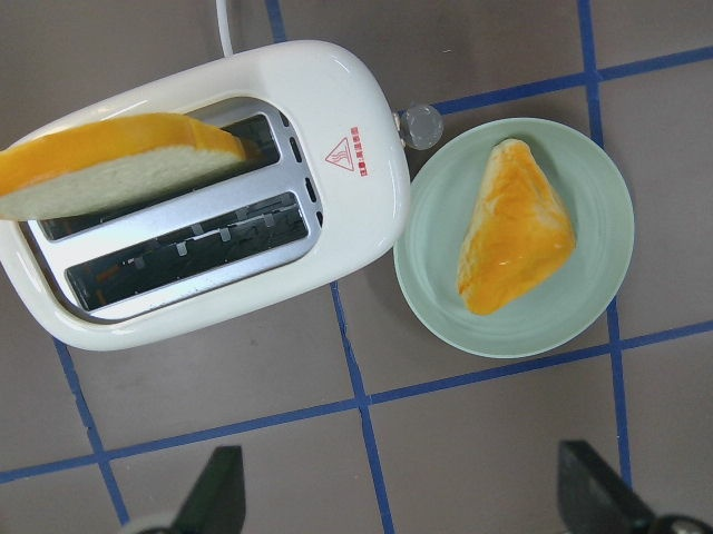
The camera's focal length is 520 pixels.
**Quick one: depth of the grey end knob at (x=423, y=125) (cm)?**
28.6 centimetres

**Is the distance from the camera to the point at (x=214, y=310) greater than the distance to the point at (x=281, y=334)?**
no

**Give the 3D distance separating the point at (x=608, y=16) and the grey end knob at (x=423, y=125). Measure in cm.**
23.3 centimetres

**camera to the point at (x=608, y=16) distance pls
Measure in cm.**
40.6 centimetres

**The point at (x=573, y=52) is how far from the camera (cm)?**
41.1 centimetres

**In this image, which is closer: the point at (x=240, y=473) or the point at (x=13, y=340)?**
the point at (x=240, y=473)

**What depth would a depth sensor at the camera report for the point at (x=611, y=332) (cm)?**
46.7 centimetres

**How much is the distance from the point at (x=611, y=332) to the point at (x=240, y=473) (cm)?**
41.7 centimetres

